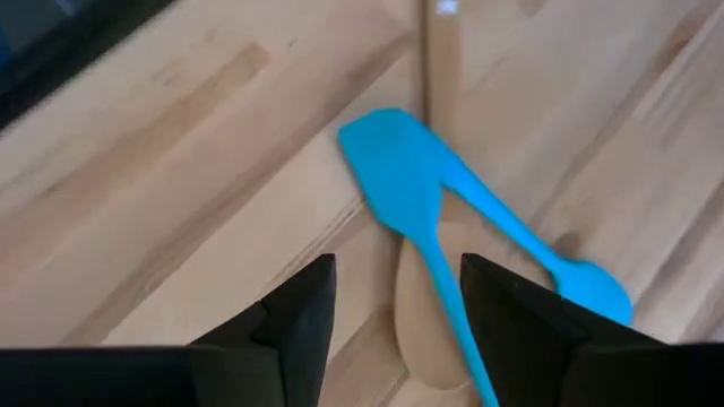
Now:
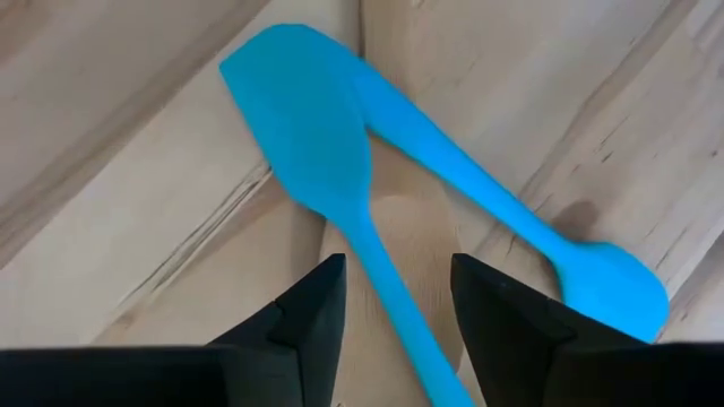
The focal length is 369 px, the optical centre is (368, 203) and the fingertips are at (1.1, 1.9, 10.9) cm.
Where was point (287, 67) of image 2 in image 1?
[386, 134]
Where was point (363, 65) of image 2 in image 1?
[431, 134]
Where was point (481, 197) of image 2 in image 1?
[506, 224]
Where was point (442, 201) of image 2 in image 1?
[480, 226]
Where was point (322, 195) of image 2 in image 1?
[404, 216]
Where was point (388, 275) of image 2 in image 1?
[448, 276]
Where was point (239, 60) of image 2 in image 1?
[353, 132]
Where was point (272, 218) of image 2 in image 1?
[361, 237]
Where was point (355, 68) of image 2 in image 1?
[431, 141]
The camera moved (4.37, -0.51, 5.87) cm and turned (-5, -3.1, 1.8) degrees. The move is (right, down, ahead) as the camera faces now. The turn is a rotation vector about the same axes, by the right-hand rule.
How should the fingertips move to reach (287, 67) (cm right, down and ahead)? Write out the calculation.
In image 1: (386, 134)
Lens distortion: small
With the camera's turn undone = (386, 134) rotated by (5, 3.1, -1.8) degrees = (404, 99)
Disparity in x = 404 − 287 = 117 px
Pixels from centre = 404 − 368 = 36 px
Depth = (focal length × move right − pixels from centre × move ahead) / disparity = (369 × 4.37 − 36 × 5.87) / 117 = (1612.53 − 211.32) / 117 = 1401.21 / 117 = 12.0 cm
Right of the camera = (x − centre x) × depth / focal length = (287 − 368) × 12.0 / 369 = -2.6 cm
Down from the camera = (y − centre y) × depth / focal length = (67 − 203) × 12.0 / 369 = -4.4 cm
Offset = (right, down, depth) − fingertips = (-2.6, -4.4, 12.0) − (1.1, 1.9, 10.9) = (-3.7, -6.3, 1.1) cm
Would the fingertips close on that exact spot? no
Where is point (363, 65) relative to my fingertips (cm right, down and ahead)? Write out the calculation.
In image 1: (431, 134)
Lens distortion: small
With the camera's turn undone = (431, 134) rotated by (5, 3.1, -1.8) degrees = (451, 97)
Disparity in x = 451 − 363 = 88 px
Pixels from centre = 451 − 368 = 83 px
Depth = (focal length × move right − pixels from centre × move ahead) / disparity = (369 × 4.37 − 83 × 5.87) / 88 = (1612.53 − 487.21) / 88 = 1125.32 / 88 = 12.8 cm
Right of the camera = (x − centre x) × depth / focal length = (363 − 368) × 12.8 / 369 = -0.2 cm
Down from the camera = (y − centre y) × depth / focal length = (65 − 203) × 12.8 / 369 = -4.8 cm
Offset = (right, down, depth) − fingertips = (-0.2, -4.8, 12.8) − (1.1, 1.9, 10.9) = (-1.3, -6.7, 1.9) cm
Would the fingertips close on that exact spot? no
